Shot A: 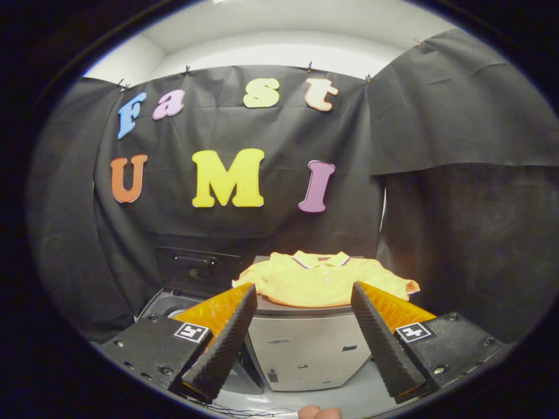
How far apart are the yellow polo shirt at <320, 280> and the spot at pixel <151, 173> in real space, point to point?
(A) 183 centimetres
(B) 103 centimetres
(B) 103 centimetres
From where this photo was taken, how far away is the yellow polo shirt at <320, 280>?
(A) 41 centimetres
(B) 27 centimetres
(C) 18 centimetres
(A) 41 centimetres
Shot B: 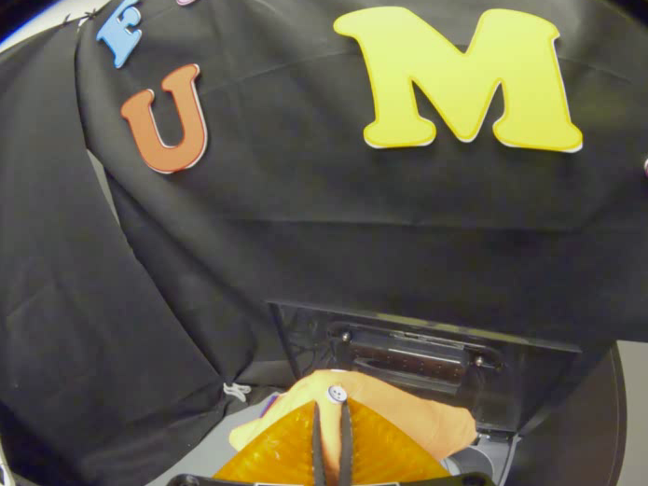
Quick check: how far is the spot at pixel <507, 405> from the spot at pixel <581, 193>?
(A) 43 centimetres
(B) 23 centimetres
(A) 43 centimetres
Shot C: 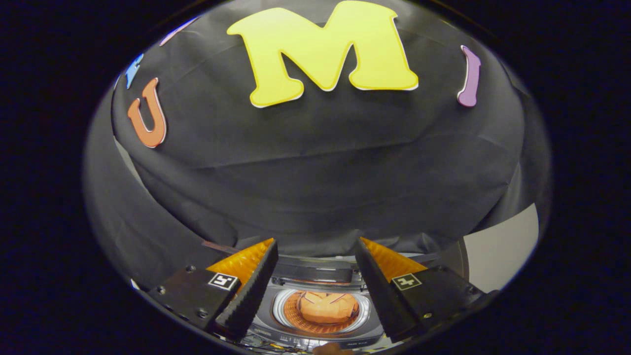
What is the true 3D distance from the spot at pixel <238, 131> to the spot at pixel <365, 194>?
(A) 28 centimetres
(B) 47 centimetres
(B) 47 centimetres
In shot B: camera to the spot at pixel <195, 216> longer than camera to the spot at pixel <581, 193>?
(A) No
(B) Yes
(B) Yes
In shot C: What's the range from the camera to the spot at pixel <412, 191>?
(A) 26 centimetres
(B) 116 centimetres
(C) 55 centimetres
(C) 55 centimetres
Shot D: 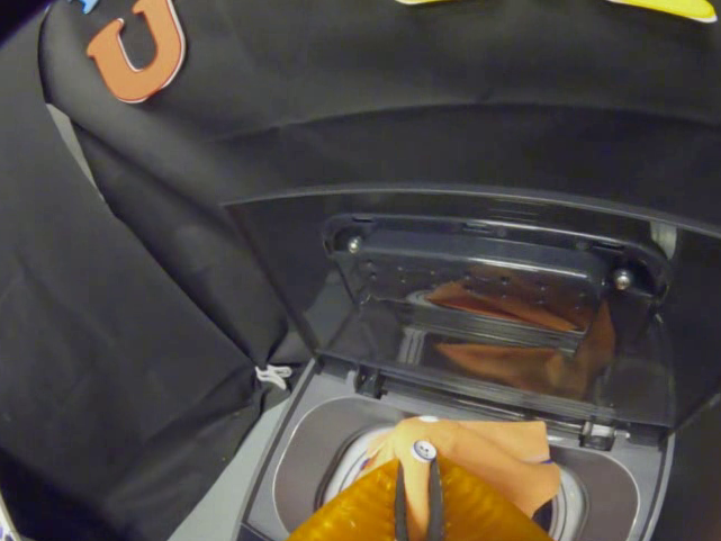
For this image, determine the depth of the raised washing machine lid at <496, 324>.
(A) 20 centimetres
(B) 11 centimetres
(A) 20 centimetres
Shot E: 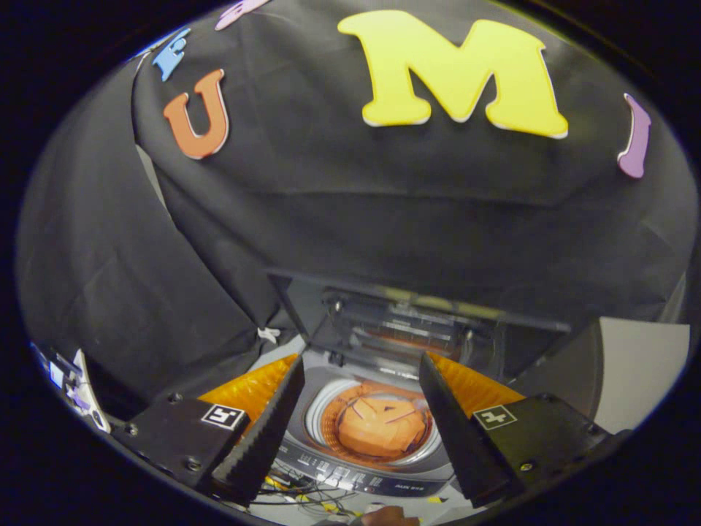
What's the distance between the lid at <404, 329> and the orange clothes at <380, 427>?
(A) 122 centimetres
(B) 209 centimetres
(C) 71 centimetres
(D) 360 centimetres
(C) 71 centimetres
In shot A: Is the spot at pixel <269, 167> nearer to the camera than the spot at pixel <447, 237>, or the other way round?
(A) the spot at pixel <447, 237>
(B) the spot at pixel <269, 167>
(A) the spot at pixel <447, 237>
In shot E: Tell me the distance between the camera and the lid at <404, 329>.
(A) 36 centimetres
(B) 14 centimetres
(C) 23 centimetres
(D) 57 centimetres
(C) 23 centimetres
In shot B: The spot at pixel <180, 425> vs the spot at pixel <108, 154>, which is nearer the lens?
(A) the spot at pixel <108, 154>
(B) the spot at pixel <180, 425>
(A) the spot at pixel <108, 154>
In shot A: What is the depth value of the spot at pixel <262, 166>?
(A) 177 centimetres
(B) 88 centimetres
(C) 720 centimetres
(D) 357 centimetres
(B) 88 centimetres
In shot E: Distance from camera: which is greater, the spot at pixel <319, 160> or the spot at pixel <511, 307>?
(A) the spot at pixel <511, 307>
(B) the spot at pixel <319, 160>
(A) the spot at pixel <511, 307>
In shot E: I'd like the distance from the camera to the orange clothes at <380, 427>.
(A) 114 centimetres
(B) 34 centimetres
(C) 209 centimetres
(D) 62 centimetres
(D) 62 centimetres
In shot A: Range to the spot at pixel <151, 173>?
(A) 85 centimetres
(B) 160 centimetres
(A) 85 centimetres
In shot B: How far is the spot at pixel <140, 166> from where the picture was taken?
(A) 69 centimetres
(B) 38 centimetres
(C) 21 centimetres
(A) 69 centimetres
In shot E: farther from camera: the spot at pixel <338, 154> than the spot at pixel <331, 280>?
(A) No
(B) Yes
(B) Yes
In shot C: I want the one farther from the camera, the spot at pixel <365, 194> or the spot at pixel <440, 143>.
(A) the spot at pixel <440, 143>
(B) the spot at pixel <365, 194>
(B) the spot at pixel <365, 194>
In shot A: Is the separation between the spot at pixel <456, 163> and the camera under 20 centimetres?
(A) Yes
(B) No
(B) No
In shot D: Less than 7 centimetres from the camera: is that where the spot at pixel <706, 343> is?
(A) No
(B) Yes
(A) No
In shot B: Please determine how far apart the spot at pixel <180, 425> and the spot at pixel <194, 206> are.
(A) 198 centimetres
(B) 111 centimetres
(B) 111 centimetres
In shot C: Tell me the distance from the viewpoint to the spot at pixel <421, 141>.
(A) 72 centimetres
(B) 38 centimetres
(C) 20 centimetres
(B) 38 centimetres
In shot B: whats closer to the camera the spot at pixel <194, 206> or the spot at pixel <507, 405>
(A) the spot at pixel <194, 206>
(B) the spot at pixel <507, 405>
(B) the spot at pixel <507, 405>
